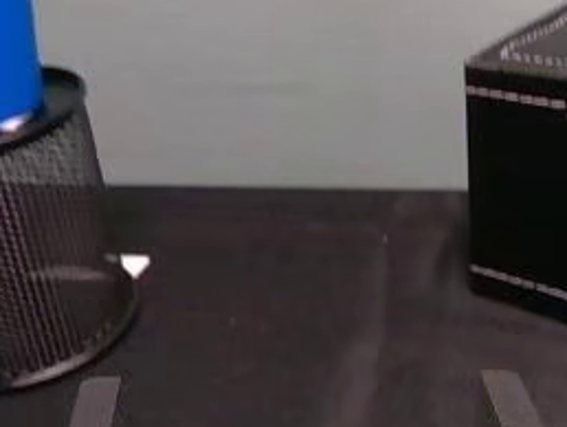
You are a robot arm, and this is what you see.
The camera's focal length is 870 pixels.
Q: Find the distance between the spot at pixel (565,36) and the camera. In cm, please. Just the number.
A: 30.7
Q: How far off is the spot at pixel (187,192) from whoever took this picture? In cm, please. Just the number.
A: 44.9
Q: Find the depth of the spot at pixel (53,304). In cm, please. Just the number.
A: 31.1
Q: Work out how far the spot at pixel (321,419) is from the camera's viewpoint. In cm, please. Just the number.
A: 28.9
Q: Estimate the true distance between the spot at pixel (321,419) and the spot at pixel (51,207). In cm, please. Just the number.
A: 11.5
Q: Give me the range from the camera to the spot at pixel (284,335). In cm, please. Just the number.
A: 33.1
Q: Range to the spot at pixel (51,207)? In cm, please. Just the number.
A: 29.6
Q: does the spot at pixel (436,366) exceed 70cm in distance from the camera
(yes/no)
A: No
